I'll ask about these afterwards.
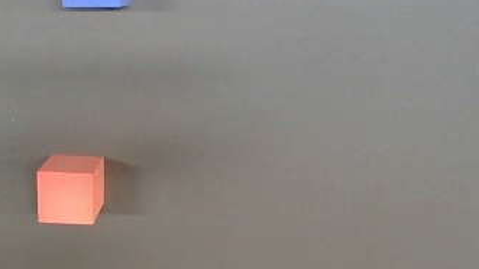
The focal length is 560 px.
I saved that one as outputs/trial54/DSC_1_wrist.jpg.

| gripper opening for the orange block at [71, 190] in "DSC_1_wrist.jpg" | 7.4 centimeters |
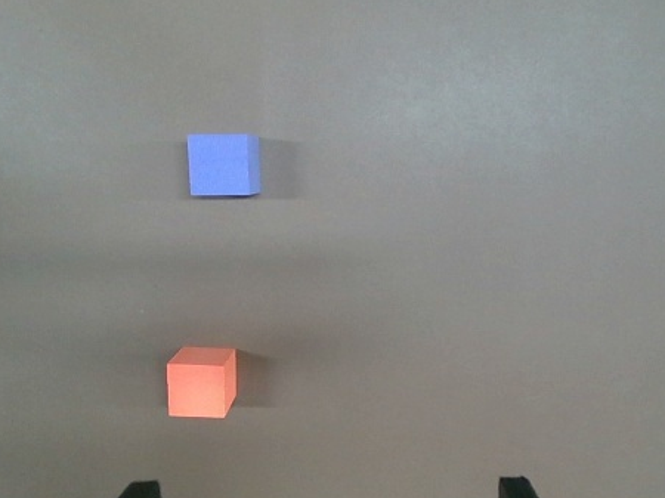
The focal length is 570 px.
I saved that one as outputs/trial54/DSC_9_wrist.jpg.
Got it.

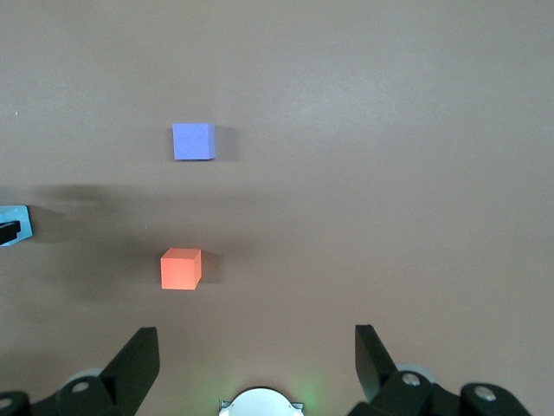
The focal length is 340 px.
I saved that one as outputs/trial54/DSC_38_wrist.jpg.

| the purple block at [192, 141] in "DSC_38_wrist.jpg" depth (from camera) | 56.5 centimeters |
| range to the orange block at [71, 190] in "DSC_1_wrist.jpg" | 61.2 centimeters |
